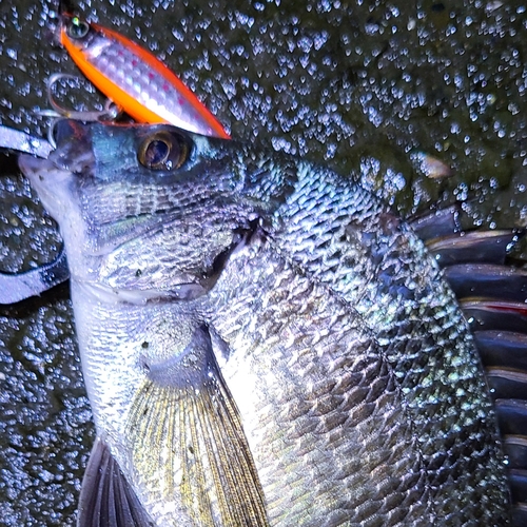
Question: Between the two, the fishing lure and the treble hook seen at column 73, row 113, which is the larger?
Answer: fishing lure

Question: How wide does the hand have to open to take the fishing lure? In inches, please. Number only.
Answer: 0.8

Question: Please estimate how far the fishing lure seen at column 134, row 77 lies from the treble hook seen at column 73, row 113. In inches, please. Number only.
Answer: 1.0

